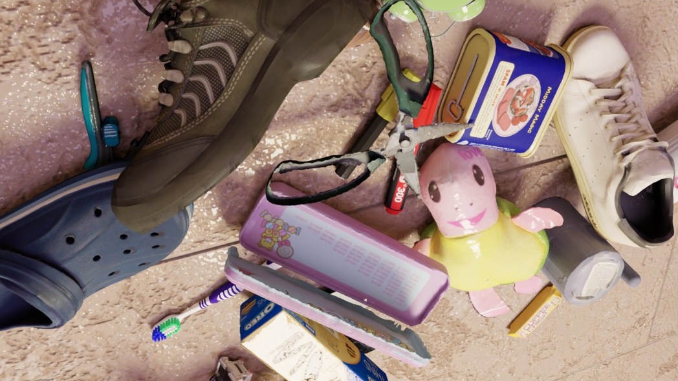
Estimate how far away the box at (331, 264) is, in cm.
55.9
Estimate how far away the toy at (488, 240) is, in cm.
64.5
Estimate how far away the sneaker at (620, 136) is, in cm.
60.0
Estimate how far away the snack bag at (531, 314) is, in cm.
81.0
